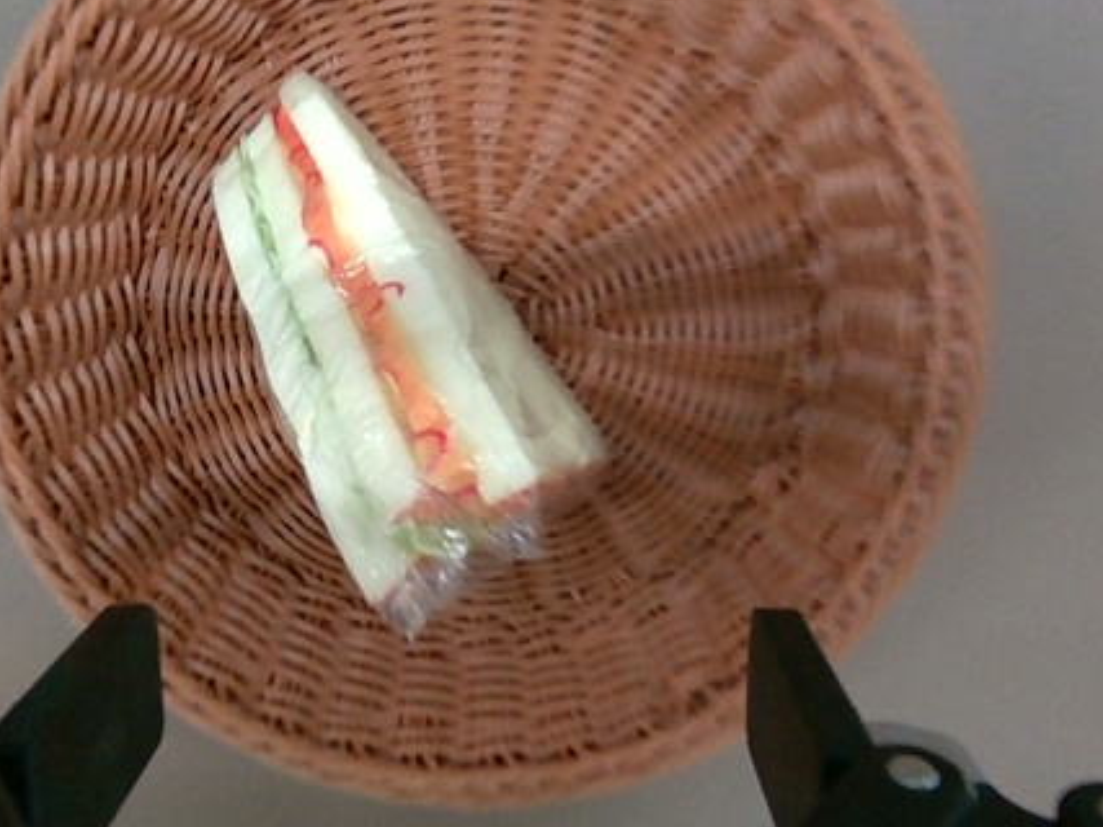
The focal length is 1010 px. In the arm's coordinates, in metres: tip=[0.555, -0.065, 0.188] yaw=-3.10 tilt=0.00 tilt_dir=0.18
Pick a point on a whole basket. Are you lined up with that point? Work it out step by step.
Whole basket: at (675, 122)
Going straight down, the gripper lands at: (479, 504)
Gap right in the picture: about 0.057 m
Gap up in the picture: about 0.082 m
Picture right, in the arm's axes = (cos(yaw), sin(yaw)) = (cos(-3.10), sin(-3.10)) = (-0.999, -0.042)
Picture up, in the arm's axes = (-sin(yaw), cos(yaw)) = (0.042, -0.999)
Move = gap right * picture right + gap up * picture up = 0.057 * (-0.999, -0.042) + 0.082 * (0.042, -0.999) = (-0.053, -0.084) m
New position = tip + move = (0.555, -0.065) + (-0.053, -0.084) = (0.502, -0.149) m
Length of the move = sqrt((-0.053)^2 + (-0.084)^2) = 0.099 m
Lined up (within 0.02 m)? 0.099 >= 0.02, so no
